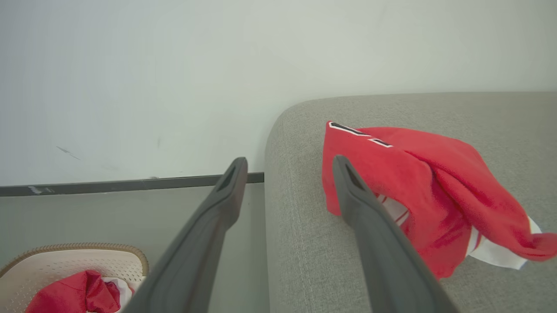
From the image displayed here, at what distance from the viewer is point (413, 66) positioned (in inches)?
17.55

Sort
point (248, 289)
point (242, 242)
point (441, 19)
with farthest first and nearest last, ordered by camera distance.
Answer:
point (242, 242)
point (248, 289)
point (441, 19)

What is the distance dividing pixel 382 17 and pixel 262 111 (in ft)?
0.970

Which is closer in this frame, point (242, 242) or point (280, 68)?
point (280, 68)

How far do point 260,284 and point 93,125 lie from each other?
537 millimetres

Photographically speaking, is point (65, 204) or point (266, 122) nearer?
point (266, 122)

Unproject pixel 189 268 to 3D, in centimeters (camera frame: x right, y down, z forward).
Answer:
(-2.5, 3.2, 5.9)

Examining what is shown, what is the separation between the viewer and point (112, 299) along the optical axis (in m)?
0.413

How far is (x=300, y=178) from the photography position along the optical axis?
0.898ft

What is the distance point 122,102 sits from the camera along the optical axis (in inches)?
18.24

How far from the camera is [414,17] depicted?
0.380m

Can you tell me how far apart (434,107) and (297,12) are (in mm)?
283

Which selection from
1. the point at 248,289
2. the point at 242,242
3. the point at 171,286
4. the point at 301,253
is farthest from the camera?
the point at 242,242

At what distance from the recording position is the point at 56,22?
0.350 meters

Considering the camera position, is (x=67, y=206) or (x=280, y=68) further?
(x=67, y=206)

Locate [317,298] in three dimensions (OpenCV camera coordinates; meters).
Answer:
(0.032, 0.124, 0.182)

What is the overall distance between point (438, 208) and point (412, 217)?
22 mm

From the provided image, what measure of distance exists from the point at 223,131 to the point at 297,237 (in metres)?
0.379

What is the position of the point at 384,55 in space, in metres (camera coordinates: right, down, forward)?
(0.211, -0.200, 0.429)

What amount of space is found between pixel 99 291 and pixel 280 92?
55.1 cm

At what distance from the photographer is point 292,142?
332 millimetres

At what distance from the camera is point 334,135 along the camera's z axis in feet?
0.595

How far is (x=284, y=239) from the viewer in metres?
0.243
